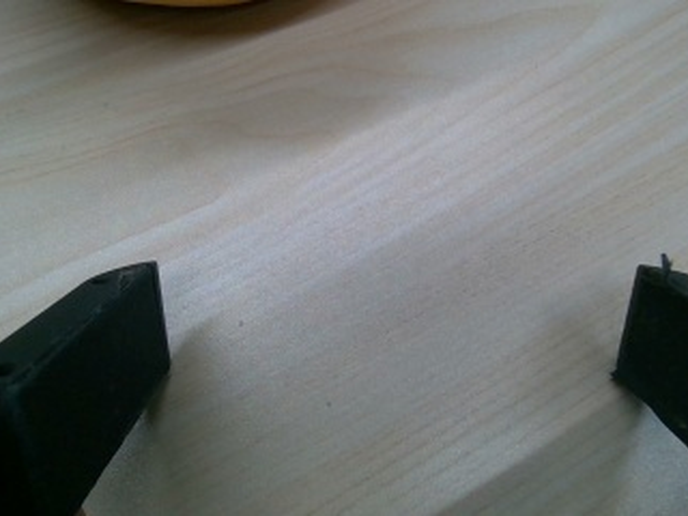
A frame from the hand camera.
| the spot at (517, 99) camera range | 130 mm |
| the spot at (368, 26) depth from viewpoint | 144 mm |
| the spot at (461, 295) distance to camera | 106 mm |
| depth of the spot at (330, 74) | 136 mm |
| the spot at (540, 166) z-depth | 120 mm |
